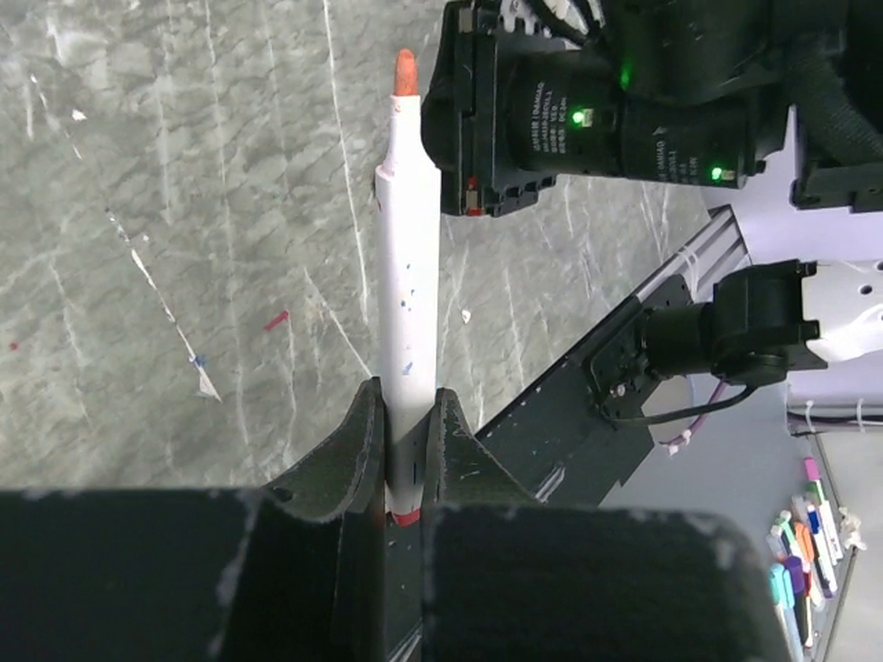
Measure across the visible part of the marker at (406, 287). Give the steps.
Physical size: about 1.2 cm
Opposite edges: (380, 287), (438, 287)
Size in the image = 438 - 380 = 58 px
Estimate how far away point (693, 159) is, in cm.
21.7
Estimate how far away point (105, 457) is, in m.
0.24
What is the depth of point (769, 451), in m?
0.66
